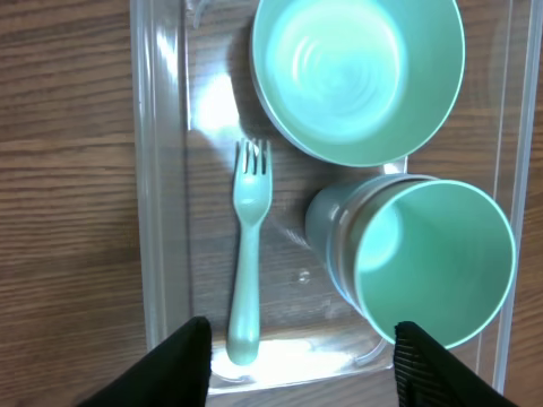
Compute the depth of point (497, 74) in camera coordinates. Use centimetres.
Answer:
27.2 centimetres
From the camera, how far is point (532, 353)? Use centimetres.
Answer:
32.0 centimetres
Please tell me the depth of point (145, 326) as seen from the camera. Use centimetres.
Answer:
25.7 centimetres
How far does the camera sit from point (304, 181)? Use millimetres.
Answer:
261 millimetres
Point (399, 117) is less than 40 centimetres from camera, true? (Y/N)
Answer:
Y
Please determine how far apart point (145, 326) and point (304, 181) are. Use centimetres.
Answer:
14.7 centimetres
